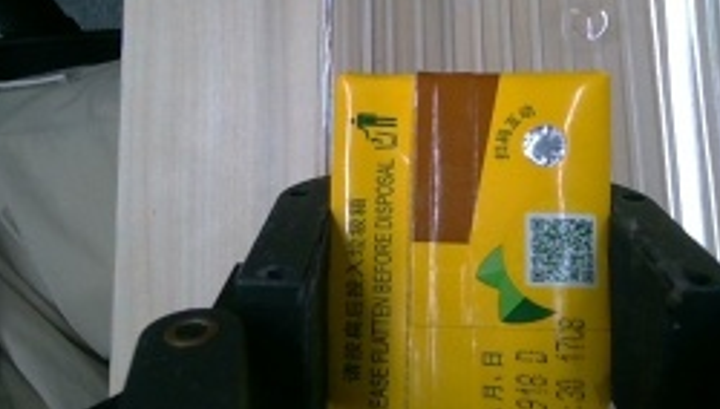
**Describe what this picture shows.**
A yellow drink-style carton with printed text sits between the black jaws of a gripper, above a pale wooden surface and some clear ridged plastic.

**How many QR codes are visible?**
There is one QR code.

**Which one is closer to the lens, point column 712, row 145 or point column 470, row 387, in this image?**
point column 470, row 387

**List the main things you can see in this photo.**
yellow carton, black gripper jaws, pale wooden surface, clear ridged plastic, beige fabric

